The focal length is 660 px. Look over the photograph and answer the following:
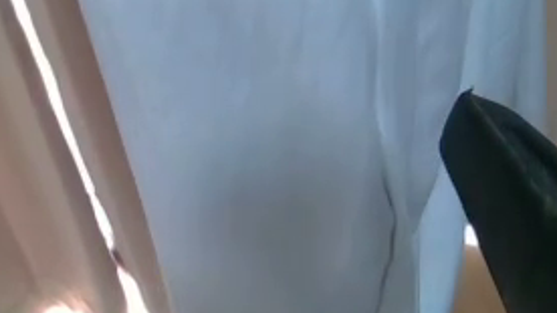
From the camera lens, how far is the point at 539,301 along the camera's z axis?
13.9 centimetres

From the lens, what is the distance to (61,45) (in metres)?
0.60

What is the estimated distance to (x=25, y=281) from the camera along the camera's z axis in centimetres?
85.4

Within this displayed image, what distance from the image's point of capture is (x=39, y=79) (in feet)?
2.06

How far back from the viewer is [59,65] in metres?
0.62

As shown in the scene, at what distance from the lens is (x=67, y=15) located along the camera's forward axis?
588 mm

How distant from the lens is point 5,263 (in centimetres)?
81.5

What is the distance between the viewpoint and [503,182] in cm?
15.4
